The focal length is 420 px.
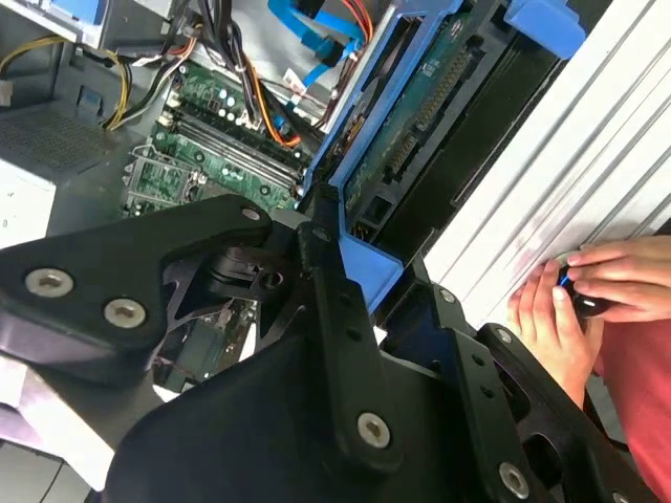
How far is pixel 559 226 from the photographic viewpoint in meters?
0.47

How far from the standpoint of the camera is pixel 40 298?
61 millimetres

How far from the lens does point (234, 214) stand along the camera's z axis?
10.5cm

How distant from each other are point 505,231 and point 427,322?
0.40m

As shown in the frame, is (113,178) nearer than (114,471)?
No

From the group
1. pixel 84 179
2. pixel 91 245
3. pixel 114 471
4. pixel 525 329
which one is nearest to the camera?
pixel 114 471

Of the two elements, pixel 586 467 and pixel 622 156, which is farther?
pixel 622 156

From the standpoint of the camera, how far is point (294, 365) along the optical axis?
0.08 m

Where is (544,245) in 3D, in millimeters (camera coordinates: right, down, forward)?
(246, -4, 482)

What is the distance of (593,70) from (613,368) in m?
0.50

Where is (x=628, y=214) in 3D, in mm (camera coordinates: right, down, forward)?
(329, -39, 459)

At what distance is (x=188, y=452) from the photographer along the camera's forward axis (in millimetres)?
55

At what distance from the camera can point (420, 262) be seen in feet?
0.45

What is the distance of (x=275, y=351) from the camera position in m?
0.08

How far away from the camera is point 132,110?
0.40 metres

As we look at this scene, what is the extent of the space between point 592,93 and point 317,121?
27.4 cm

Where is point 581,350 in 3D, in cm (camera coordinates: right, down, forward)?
(27.9, 11.4, 46.5)

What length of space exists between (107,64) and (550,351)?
564 millimetres

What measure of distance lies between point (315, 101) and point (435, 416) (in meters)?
0.32

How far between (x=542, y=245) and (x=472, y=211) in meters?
0.10

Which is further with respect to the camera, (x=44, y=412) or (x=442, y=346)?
(x=442, y=346)

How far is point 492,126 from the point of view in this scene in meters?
0.12

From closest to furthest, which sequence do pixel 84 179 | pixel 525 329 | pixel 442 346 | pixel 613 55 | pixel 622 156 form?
pixel 442 346, pixel 84 179, pixel 613 55, pixel 622 156, pixel 525 329
